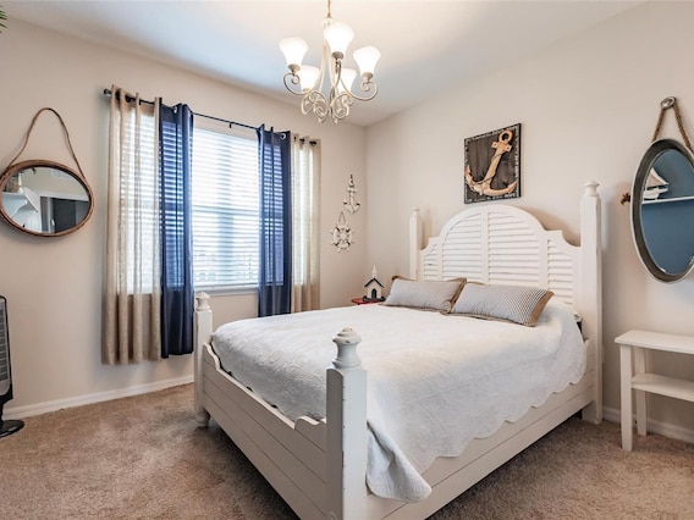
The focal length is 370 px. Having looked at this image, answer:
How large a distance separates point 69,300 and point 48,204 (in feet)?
2.28

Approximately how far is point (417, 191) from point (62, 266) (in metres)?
3.10

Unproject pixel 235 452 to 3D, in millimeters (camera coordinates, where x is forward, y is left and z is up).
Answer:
(1992, 610, -1048)

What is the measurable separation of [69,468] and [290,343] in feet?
4.37

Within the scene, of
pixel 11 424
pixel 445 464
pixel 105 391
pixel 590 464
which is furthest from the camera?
pixel 105 391

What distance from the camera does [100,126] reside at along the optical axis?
9.02 ft

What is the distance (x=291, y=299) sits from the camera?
3.61m

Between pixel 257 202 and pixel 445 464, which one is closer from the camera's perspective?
pixel 445 464

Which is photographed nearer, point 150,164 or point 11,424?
point 11,424

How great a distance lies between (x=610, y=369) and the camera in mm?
2505

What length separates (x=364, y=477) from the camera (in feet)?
3.75

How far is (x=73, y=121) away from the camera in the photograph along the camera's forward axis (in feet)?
8.66

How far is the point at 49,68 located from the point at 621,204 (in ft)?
13.1

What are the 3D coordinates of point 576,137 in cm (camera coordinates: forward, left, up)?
(265, -164, 88)

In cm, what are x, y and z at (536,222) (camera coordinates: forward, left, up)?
(275, -141, 28)

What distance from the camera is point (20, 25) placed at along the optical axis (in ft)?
8.04

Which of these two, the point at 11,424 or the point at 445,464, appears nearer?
the point at 445,464

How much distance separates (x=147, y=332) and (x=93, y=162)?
1355mm

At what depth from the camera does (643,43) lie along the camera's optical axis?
92.0 inches

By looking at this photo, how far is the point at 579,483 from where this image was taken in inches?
68.9

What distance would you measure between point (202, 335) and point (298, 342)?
0.86 metres

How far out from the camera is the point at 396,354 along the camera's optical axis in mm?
1558

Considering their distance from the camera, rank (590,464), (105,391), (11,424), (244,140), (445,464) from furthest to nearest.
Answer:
(244,140) → (105,391) → (11,424) → (590,464) → (445,464)
